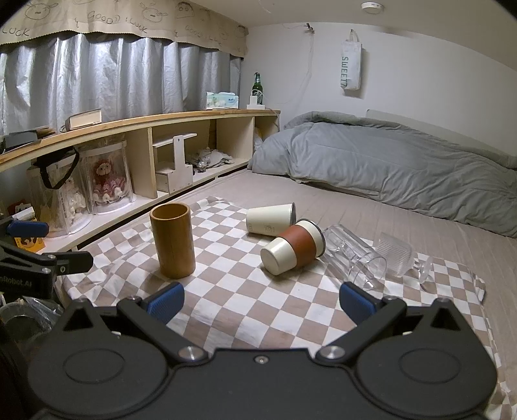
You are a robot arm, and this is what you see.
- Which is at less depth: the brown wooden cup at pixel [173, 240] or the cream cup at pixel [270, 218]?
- The brown wooden cup.
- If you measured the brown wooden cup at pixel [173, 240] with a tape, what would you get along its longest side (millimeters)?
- 137 millimetres.
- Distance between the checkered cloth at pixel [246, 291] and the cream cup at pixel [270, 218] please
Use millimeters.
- 184 millimetres.
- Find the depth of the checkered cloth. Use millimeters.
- 396 millimetres.
